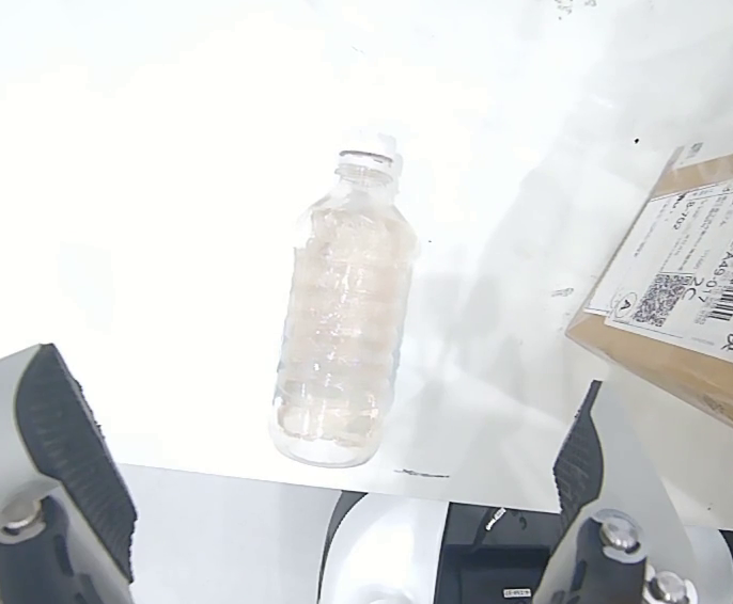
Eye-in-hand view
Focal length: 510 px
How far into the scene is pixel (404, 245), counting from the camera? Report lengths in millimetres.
Roughly 291 mm from the viewpoint.
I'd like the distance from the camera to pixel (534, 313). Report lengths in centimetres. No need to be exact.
Roughly 33 cm.
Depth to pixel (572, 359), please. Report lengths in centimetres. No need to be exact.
Its depth is about 33 cm.
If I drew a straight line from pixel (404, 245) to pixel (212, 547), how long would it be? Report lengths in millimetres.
I'd say 944 mm.
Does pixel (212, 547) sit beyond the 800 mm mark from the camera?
Yes
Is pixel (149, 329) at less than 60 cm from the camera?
Yes
